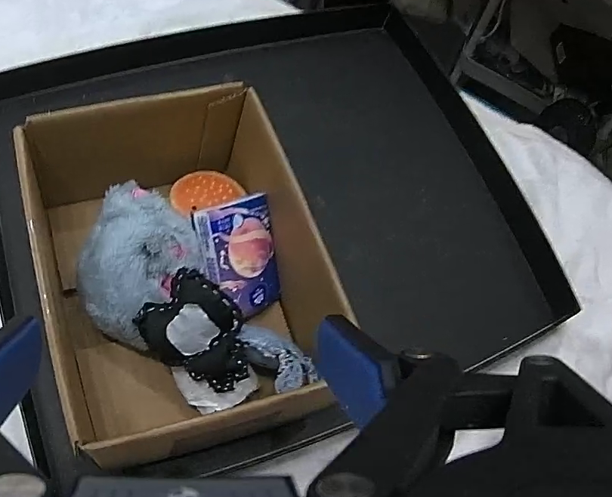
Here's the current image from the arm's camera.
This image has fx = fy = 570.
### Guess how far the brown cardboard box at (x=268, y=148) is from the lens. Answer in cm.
Approximately 35.1 cm

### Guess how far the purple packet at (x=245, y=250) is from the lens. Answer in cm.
Approximately 35.3 cm

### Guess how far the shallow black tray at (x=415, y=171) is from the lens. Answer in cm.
Approximately 48.5 cm

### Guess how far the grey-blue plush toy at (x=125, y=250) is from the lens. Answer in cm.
Approximately 31.3 cm

